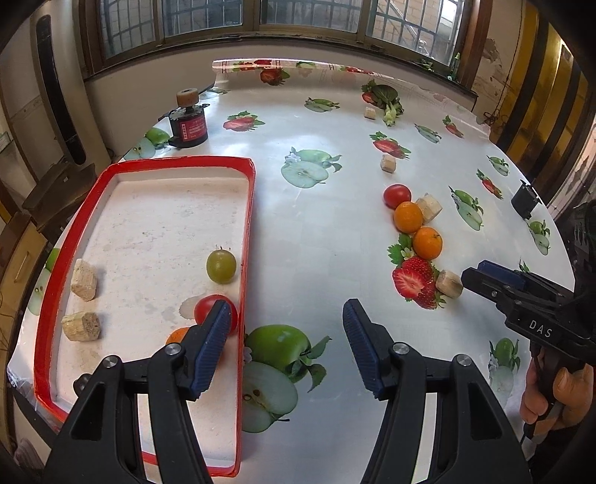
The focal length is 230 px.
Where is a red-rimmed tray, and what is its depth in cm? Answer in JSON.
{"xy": [249, 209], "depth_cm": 20.8}
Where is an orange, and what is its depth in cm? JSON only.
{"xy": [175, 335], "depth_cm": 13.6}
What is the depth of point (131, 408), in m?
0.052
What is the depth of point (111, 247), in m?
0.196
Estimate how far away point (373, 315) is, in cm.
18.4
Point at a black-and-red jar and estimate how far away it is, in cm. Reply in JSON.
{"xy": [188, 127], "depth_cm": 29.1}
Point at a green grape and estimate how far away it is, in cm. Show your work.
Location: (221, 265)
Edges: (215, 282), (226, 250)
Span in the image = √((226 - 215)² + (282 - 250)²) = 34 px
True span ≈ 2.8 cm
Distance = focal length · true span / span in the image = 230 · 2.8 / 34 = 18.9 cm
